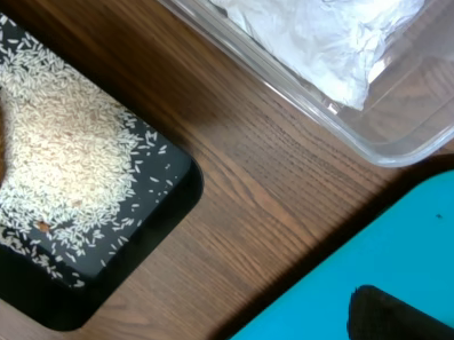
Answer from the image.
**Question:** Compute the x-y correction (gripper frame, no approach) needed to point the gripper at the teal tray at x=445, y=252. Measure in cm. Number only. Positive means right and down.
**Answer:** 20.6, 10.8

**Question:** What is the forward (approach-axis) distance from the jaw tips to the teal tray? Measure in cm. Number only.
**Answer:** 15.2

